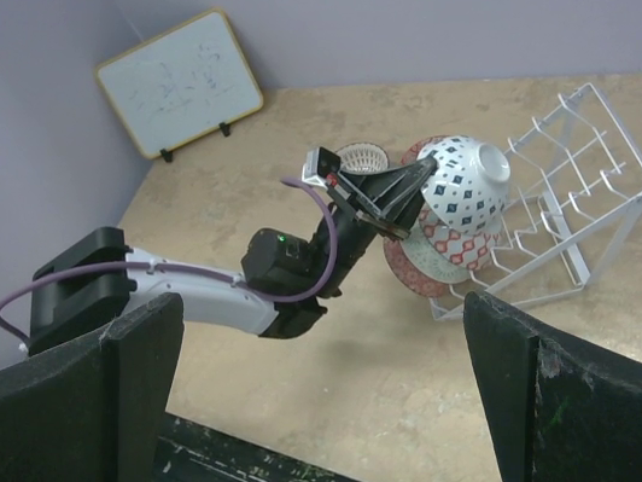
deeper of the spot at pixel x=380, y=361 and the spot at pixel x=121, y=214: the spot at pixel x=121, y=214
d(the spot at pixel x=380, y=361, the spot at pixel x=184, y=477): 32 cm
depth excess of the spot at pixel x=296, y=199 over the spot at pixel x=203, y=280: 36 cm
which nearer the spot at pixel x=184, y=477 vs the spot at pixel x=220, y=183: the spot at pixel x=184, y=477
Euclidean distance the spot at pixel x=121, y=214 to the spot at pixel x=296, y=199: 45 cm
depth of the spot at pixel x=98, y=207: 101 cm
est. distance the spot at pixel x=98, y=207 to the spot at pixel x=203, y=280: 62 cm
